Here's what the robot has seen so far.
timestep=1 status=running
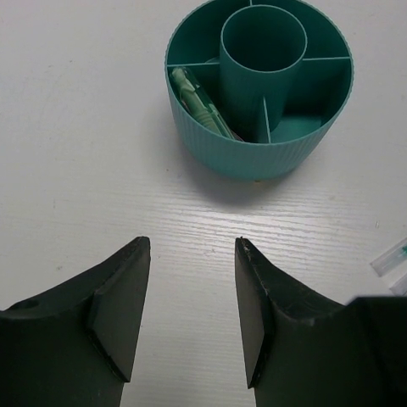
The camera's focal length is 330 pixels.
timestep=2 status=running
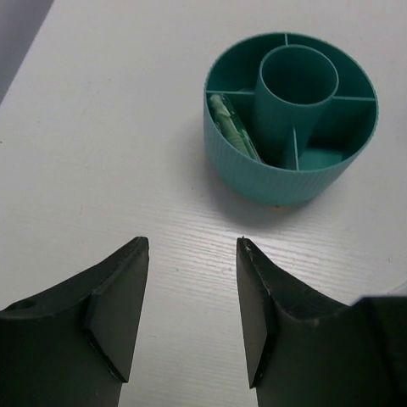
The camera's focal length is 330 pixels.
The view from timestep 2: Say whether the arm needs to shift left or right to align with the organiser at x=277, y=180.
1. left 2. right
2
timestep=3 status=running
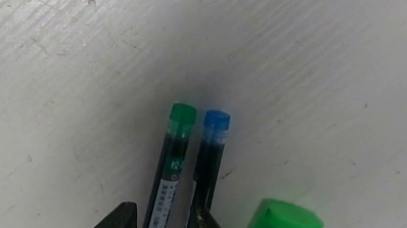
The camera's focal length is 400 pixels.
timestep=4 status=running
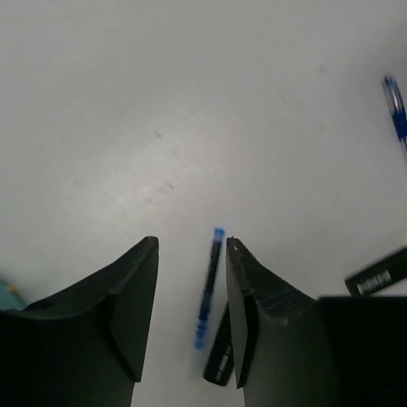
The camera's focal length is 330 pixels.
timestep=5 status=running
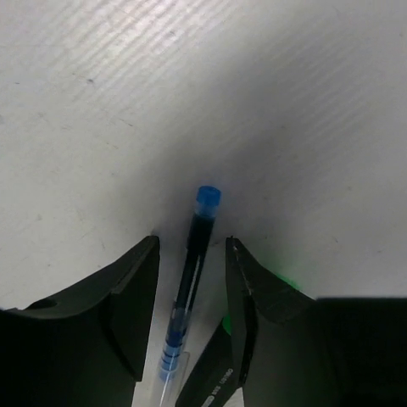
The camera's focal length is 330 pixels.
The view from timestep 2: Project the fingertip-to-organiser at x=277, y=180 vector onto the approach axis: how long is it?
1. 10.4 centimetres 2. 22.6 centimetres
1
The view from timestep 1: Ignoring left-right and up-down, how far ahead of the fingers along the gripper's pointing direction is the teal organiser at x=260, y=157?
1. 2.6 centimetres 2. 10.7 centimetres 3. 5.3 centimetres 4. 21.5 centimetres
2
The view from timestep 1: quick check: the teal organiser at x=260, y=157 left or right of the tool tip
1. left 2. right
2
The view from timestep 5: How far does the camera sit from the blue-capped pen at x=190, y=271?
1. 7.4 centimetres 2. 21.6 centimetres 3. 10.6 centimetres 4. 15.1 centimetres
4
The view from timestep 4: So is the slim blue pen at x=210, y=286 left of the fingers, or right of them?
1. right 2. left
1
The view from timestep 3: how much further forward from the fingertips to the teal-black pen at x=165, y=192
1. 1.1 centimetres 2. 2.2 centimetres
1
